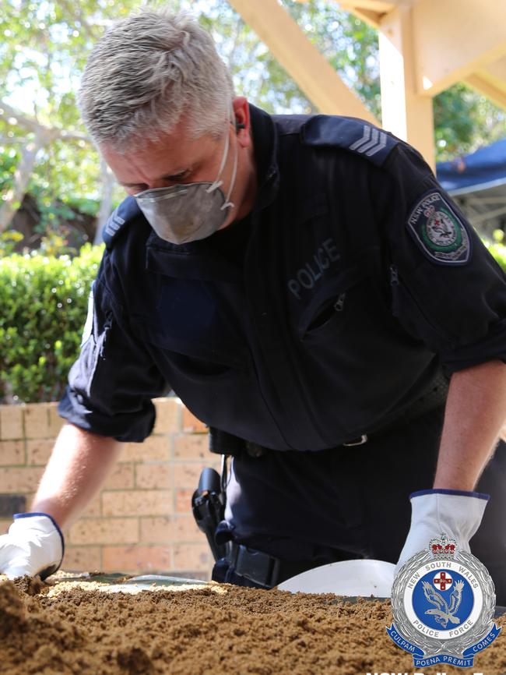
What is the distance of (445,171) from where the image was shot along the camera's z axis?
9203 millimetres

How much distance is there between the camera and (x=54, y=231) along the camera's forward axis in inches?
420

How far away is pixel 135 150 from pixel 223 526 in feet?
3.41

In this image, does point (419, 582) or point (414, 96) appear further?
point (414, 96)

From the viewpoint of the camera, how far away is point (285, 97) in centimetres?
1109

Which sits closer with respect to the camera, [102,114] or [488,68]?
[102,114]

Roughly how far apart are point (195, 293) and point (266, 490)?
0.55 metres

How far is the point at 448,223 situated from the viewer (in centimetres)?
157

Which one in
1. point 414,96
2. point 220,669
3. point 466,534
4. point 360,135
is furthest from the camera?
point 414,96

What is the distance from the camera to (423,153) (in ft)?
8.84

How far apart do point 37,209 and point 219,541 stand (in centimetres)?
1017

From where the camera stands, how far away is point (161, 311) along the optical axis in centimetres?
187

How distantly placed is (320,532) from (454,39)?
1.65m

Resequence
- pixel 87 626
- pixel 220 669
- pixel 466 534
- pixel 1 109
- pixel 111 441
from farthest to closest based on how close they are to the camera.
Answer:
pixel 1 109 → pixel 111 441 → pixel 466 534 → pixel 87 626 → pixel 220 669

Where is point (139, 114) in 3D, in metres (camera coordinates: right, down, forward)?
(-0.22, -0.43, 1.51)

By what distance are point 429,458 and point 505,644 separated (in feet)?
2.65

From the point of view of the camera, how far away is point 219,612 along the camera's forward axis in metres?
1.26

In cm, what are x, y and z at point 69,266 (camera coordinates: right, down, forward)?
(-103, -40, 444)

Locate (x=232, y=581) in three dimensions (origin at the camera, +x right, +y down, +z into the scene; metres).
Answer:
(-0.05, 0.62, 2.01)

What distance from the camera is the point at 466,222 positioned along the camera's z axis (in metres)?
1.62

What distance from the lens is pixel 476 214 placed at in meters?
10.3

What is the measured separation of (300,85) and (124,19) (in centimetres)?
130
